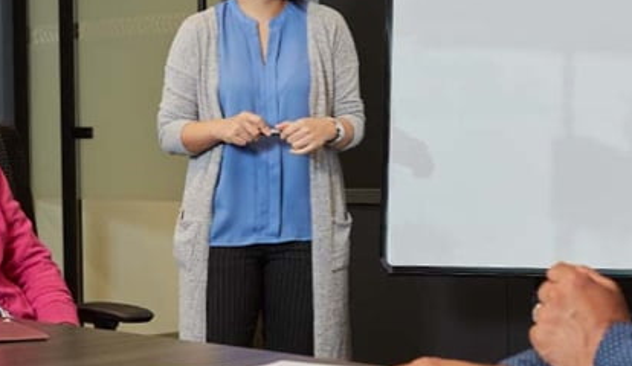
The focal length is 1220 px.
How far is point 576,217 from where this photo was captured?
266 cm

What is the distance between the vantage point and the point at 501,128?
273 centimetres

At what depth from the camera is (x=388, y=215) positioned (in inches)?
111

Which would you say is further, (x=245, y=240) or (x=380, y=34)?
(x=380, y=34)

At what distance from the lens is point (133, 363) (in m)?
1.46

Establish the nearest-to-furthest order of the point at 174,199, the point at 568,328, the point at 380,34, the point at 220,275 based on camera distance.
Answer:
the point at 568,328 < the point at 220,275 < the point at 380,34 < the point at 174,199

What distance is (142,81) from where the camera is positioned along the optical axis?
195 inches

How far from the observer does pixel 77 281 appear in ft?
17.0

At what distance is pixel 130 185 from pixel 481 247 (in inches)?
101

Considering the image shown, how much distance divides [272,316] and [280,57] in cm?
58

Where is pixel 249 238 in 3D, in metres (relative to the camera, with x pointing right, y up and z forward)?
(-0.15, -0.12, 2.69)

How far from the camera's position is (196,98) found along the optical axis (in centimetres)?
275

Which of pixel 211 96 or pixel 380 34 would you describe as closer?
pixel 211 96

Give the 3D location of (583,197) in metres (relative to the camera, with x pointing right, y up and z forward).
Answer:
(0.58, -0.03, 2.66)

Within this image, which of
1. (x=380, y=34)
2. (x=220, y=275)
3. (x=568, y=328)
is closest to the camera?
(x=568, y=328)

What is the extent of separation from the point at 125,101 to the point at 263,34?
2338 millimetres

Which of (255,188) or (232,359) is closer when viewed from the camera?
(232,359)

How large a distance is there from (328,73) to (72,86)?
2597mm

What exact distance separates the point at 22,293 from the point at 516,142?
1129 mm

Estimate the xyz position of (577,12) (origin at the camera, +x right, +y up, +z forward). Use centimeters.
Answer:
(57, 37, 268)

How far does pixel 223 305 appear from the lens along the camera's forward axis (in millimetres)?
2679

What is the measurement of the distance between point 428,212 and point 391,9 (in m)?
0.48

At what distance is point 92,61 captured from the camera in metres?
5.10
